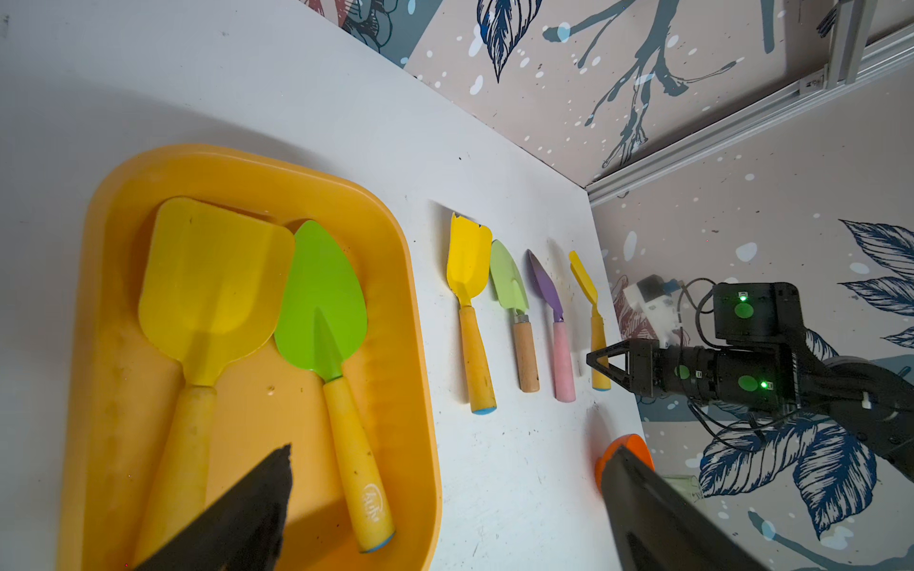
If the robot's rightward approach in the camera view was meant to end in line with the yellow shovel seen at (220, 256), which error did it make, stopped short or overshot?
overshot
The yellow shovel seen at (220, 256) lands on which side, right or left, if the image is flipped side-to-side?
right
